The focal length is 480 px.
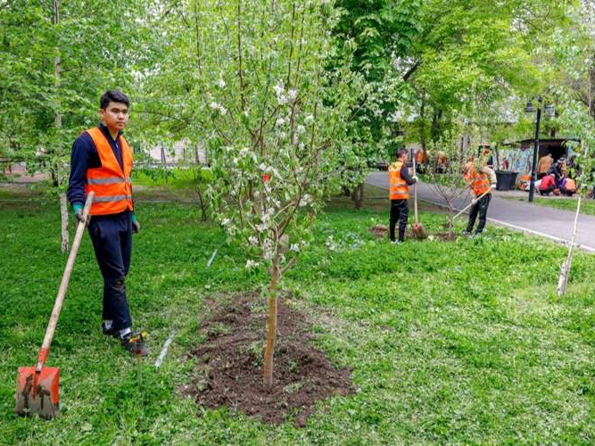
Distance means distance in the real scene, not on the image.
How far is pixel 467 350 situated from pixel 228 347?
2222mm

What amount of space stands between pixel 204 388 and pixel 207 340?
97cm

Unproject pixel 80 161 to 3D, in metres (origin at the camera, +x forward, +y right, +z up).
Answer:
(4.07, -1.84, 0.53)

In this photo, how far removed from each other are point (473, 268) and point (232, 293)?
11.8ft

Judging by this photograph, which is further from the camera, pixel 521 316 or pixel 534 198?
pixel 534 198

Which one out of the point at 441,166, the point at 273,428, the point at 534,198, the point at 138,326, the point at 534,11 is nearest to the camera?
the point at 273,428

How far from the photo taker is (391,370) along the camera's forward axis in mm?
4065

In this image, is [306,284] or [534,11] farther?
[534,11]

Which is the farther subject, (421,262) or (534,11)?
(534,11)

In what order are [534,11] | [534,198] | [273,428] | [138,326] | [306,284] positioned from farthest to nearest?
[534,198] > [534,11] > [306,284] > [138,326] > [273,428]

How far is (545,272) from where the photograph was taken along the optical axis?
6.79 m

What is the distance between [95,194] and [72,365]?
1.46 metres

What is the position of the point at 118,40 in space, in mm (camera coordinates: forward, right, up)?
(7680, -2876, 2927)

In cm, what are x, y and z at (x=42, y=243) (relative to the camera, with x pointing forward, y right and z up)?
(864, -460, -36)

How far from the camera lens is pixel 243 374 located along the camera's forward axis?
3957mm

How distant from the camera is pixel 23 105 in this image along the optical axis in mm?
6228

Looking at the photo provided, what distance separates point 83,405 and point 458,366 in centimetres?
304

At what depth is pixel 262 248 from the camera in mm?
3398

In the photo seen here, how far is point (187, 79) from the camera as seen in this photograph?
624 cm

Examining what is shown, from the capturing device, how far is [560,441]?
3141mm

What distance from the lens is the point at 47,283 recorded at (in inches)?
245

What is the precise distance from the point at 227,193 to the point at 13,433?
7.00 ft

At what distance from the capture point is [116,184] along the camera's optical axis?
13.9 feet
